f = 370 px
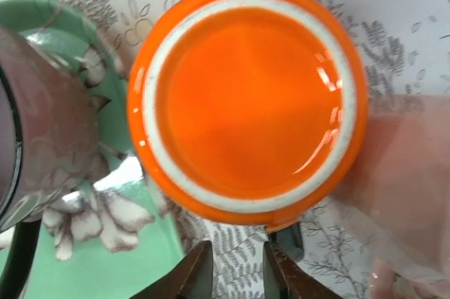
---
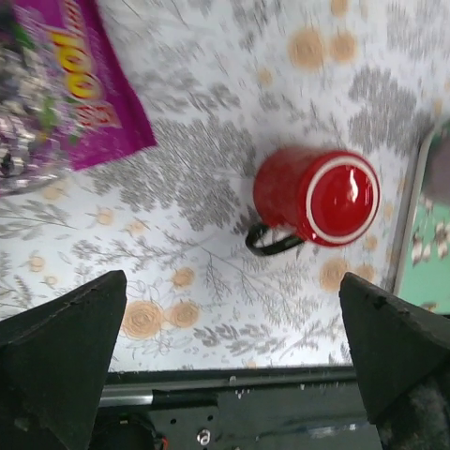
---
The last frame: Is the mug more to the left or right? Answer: right
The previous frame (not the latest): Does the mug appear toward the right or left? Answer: left
